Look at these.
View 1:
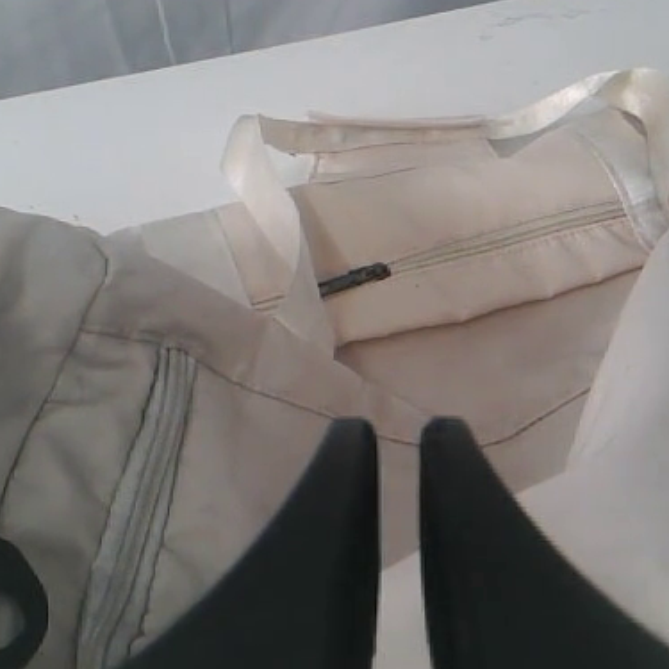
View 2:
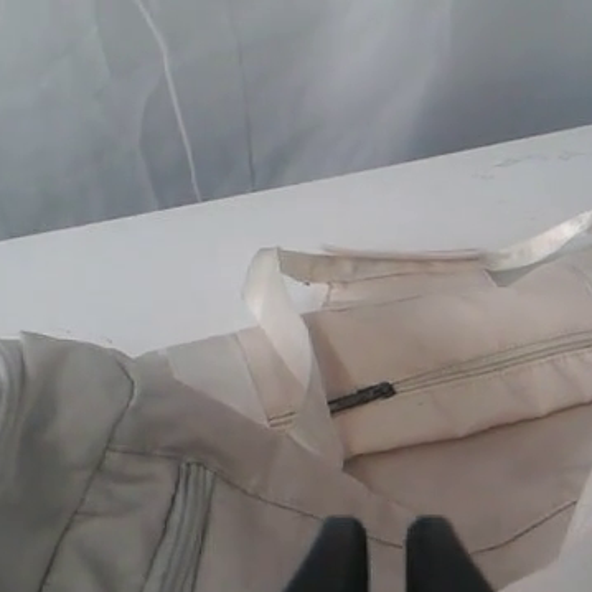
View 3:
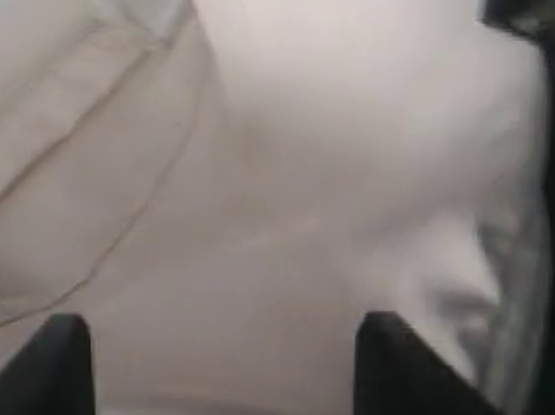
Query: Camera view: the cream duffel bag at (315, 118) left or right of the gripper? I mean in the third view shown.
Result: right
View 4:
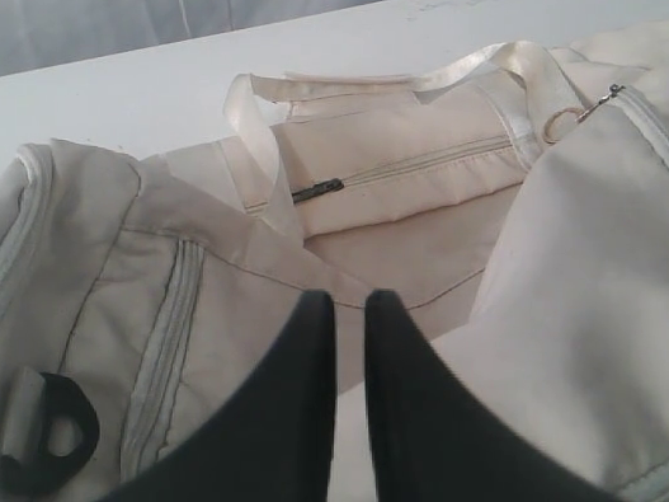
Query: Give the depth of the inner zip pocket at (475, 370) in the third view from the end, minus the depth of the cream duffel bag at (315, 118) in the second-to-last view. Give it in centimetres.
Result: 12.9
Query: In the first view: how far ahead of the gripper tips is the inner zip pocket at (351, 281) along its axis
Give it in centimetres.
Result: 30.4
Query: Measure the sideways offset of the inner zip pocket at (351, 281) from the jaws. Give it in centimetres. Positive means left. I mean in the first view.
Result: 1.9
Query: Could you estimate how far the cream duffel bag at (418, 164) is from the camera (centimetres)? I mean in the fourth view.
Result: 45.6
